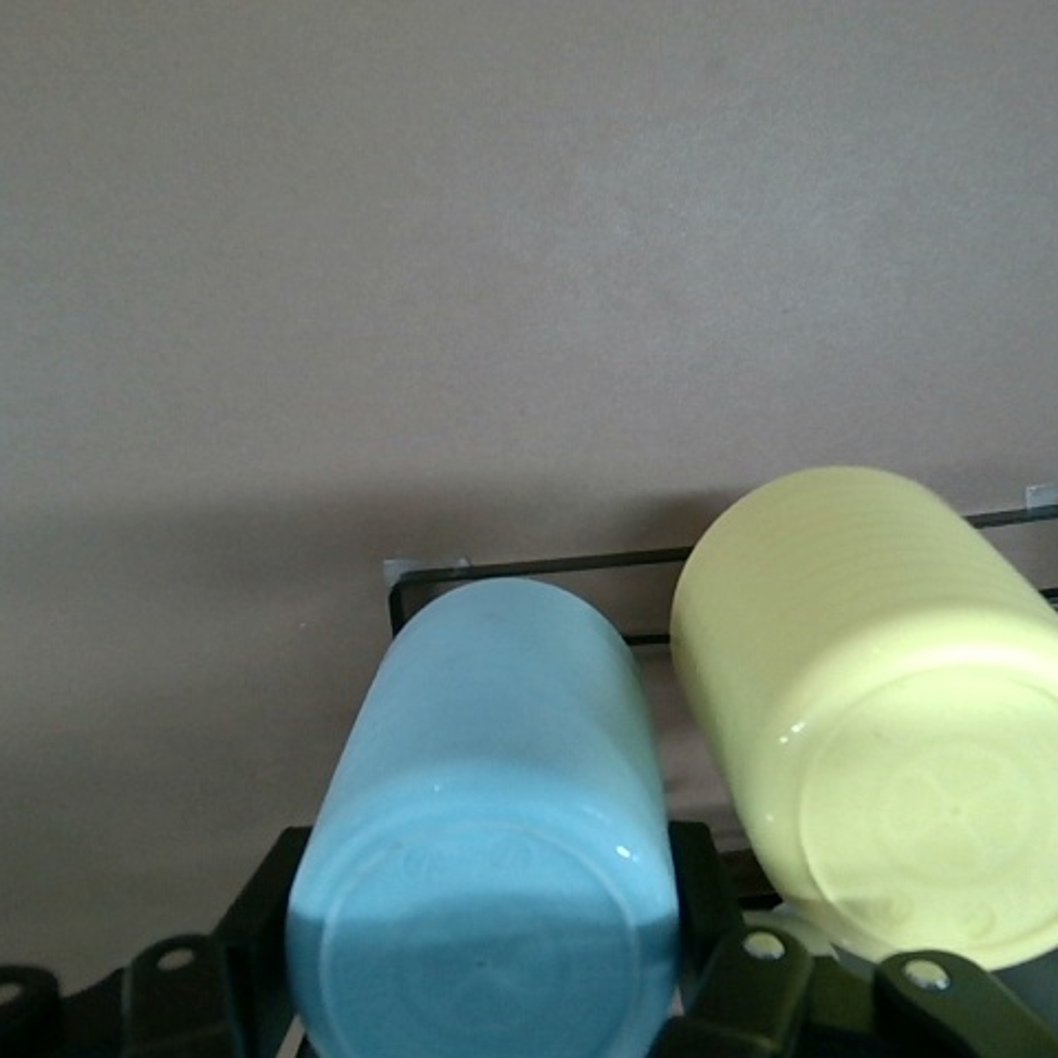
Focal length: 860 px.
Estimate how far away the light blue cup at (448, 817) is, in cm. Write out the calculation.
Real size ~ 5.5 cm
Edge pixels: (318, 817), (664, 817)
Size in the image = 664 - 318 = 346 px
Distance = focal length * real size / size in the image = 860 * 5.5 / 346 = 13.7 cm
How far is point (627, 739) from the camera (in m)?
0.156
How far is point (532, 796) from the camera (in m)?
0.127
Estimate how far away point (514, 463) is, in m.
0.271
